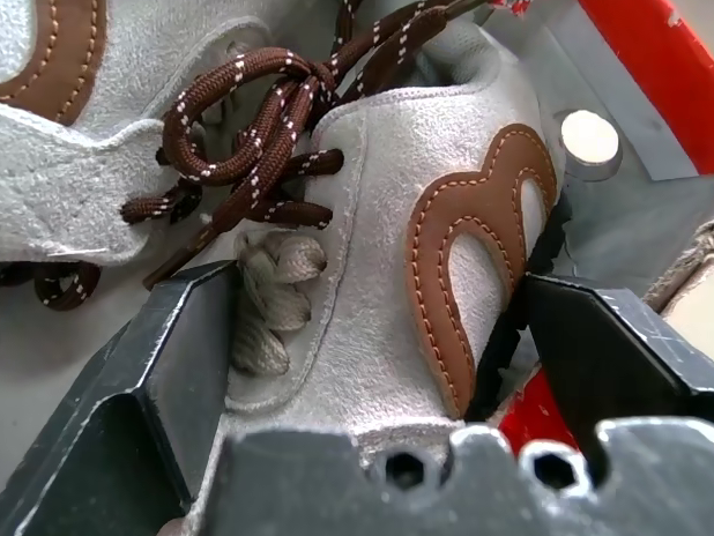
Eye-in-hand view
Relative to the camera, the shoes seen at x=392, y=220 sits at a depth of 8.7 centimeters.
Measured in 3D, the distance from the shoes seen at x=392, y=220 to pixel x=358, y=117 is 2.2 centimeters.
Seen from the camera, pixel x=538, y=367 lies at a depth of 9.9 centimeters.
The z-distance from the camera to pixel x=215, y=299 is 8.4 centimeters.
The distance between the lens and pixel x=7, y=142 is 7.1 centimeters.
